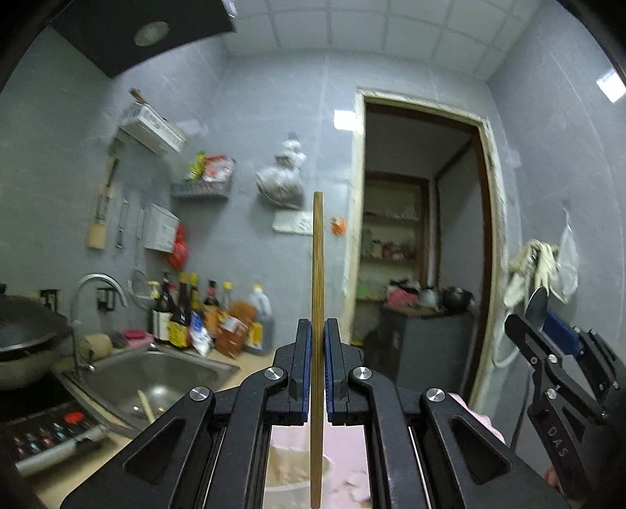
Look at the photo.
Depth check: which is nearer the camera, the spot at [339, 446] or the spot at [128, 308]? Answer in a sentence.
The spot at [339, 446] is closer to the camera.
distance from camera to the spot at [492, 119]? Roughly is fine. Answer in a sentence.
I'd say 89 cm.
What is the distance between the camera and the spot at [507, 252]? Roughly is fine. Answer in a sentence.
The camera is 86 cm from the spot at [507, 252].
